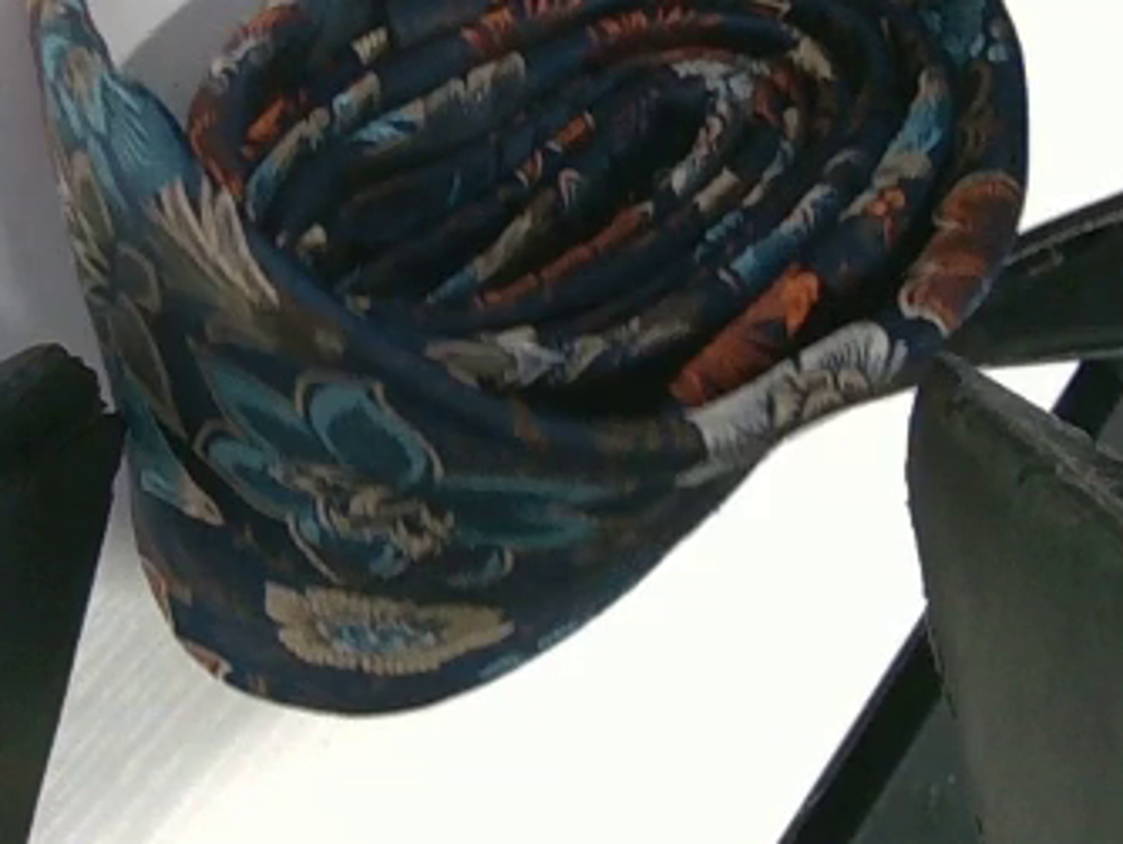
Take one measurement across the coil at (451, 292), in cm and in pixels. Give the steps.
Actual size ≈ 10.3 cm
Endpoints: (103, 352), (1024, 196)
Apparent size = √((1024 − 103)² + (352 − 196)²) = 934 px
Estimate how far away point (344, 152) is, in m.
0.17
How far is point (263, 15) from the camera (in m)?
0.17
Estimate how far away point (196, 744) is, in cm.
19.4
